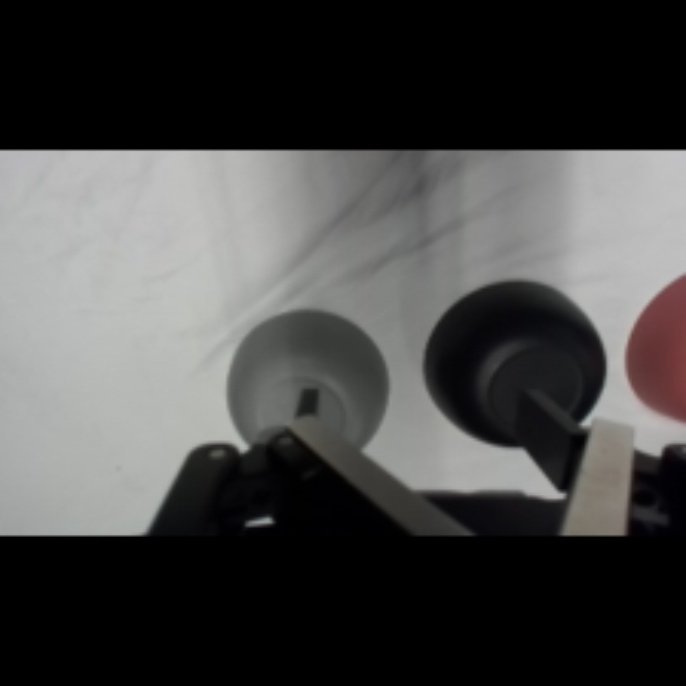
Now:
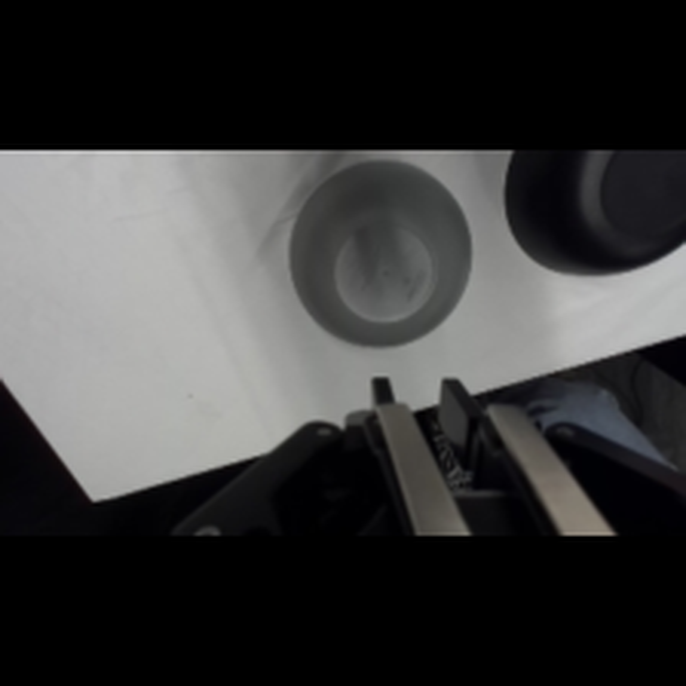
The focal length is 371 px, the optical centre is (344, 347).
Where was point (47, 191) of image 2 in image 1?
[19, 277]
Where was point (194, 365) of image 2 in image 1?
[125, 445]
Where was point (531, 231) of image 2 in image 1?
[441, 394]
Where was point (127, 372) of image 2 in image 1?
[59, 439]
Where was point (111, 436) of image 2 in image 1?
[31, 494]
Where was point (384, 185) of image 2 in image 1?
[318, 337]
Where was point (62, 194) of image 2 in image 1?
[33, 282]
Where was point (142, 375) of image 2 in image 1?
[74, 444]
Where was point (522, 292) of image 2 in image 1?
[432, 436]
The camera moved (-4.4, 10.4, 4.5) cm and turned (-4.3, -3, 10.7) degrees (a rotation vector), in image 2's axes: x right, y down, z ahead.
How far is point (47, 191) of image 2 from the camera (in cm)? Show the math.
In image 1: (19, 277)
Lens distortion: small
With the camera's turn undone = (19, 277) rotated by (4.3, 3, -10.7) degrees = (39, 310)
Parallax in y = 310 - 191 = 119 px
Pixels from centre = 310 - 347 = -37 px
Depth = (focal length * move down - pixels from centre * move ahead) / parallax = (371 * 10.4 - (-37) * 4.5) / 119 = (3858.4 - (-166.5)) / 119 = 4024.9 / 119 = 33.8 cm
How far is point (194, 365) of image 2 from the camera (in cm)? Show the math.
In image 1: (125, 445)
Lens distortion: small
With the camera's turn undone = (125, 445) rotated by (4.3, 3, -10.7) degrees = (173, 449)
Parallax in y = 449 - 365 = 84 px
Pixels from centre = 449 - 347 = 102 px
Depth = (focal length * move down - pixels from centre * move ahead) / parallax = (371 * 10.4 - 102 * 4.5) / 84 = (3858.4 - 459) / 84 = 3399.4 / 84 = 40.5 cm
